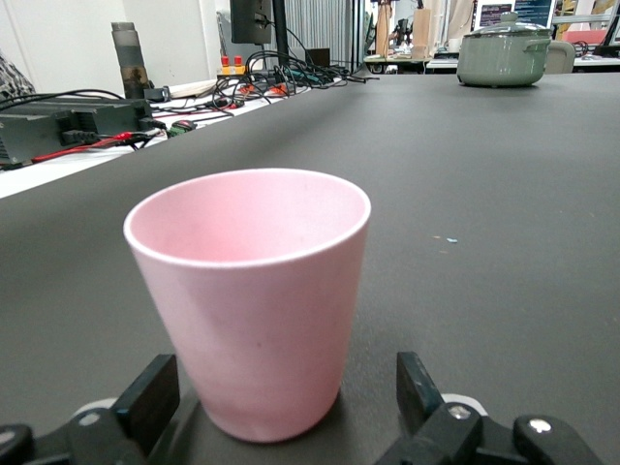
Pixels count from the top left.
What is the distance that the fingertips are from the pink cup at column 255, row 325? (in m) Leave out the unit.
0.077

